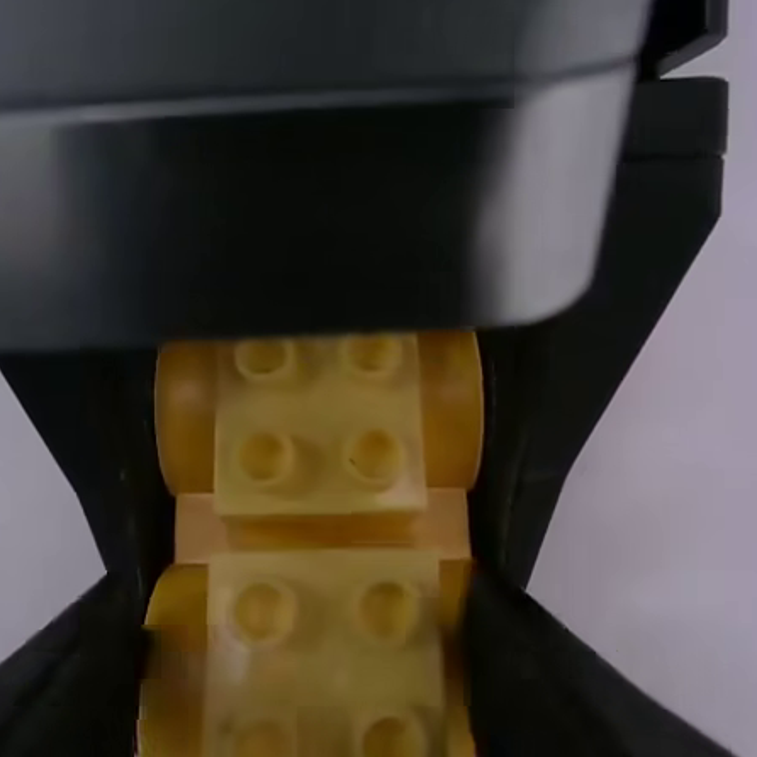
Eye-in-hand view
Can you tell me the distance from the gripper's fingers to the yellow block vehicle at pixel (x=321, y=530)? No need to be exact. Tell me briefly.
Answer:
The yellow block vehicle at pixel (x=321, y=530) is located 1 centimetre from the end effector's fingertips.
